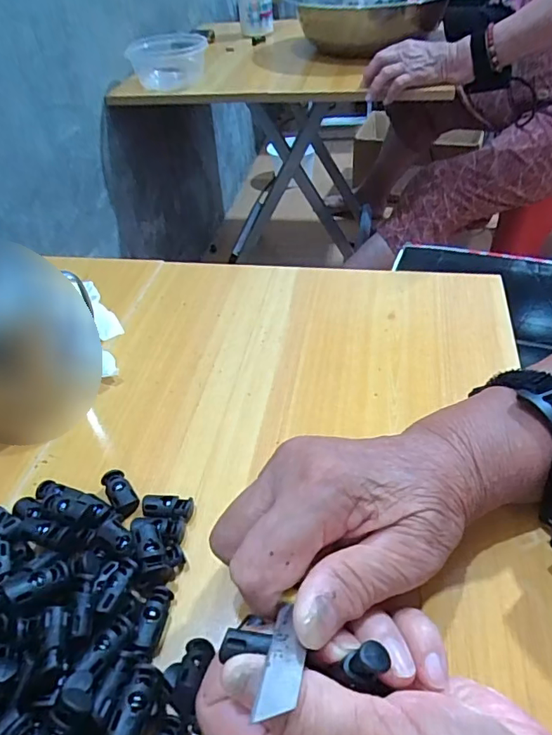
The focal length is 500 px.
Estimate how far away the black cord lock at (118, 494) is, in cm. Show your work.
Edge pixels: (106, 472), (132, 514)
True size ≈ 2.8 cm
Size in pixels = √((132 - 106)² + (514 - 472)²) = 49 px
Distance from the camera = focal length × true size / size in pixels = 500 × 2.8 / 49 = 28.6 cm
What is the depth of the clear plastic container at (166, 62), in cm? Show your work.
Edge pixels: (124, 56), (204, 56)
True size ≈ 14.1 cm
Size in pixels = 204 - 124 = 80 px
Distance from the camera = focal length × true size / size in pixels = 500 × 14.1 / 80 = 88.1 cm
